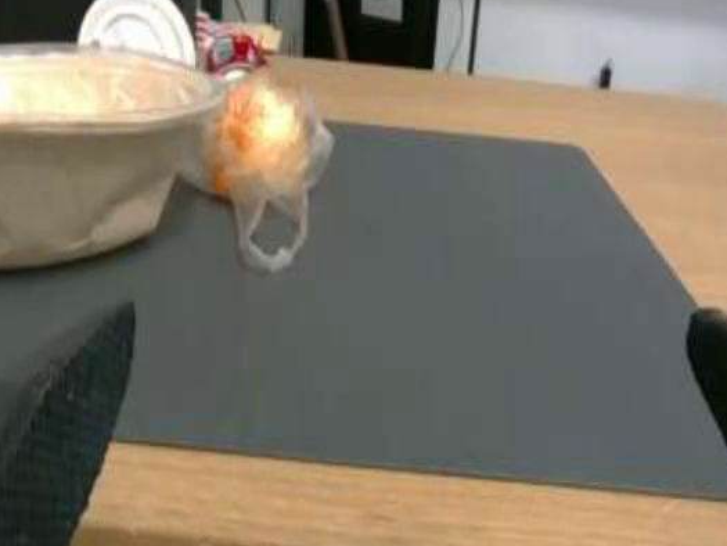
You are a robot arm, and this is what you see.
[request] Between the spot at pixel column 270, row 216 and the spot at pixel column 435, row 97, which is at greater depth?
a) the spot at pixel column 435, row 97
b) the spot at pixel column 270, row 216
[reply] a) the spot at pixel column 435, row 97
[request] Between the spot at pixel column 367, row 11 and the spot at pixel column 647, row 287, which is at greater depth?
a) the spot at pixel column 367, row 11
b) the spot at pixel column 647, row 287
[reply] a) the spot at pixel column 367, row 11
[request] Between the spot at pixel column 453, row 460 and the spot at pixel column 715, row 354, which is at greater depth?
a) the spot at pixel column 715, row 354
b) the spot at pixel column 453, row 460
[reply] b) the spot at pixel column 453, row 460
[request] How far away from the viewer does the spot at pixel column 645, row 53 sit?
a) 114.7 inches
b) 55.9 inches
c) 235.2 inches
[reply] a) 114.7 inches
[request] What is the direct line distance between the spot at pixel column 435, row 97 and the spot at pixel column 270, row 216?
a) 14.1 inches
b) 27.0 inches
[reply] a) 14.1 inches
